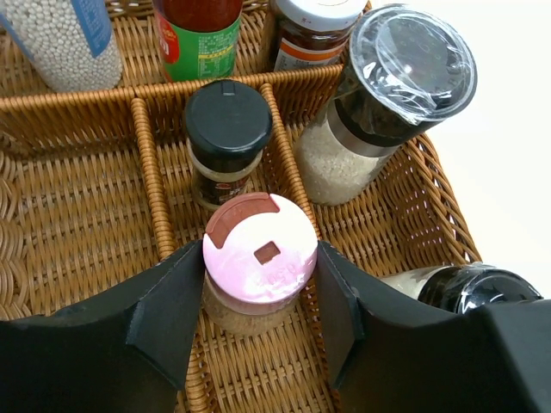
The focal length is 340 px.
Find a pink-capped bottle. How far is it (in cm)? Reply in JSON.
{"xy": [261, 240], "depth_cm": 13.4}
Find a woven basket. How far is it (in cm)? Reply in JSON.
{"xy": [96, 204], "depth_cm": 23.1}
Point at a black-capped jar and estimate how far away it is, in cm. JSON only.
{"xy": [228, 116], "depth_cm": 15.2}
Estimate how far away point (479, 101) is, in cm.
34.3
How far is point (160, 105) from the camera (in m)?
0.216
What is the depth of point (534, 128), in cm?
34.8
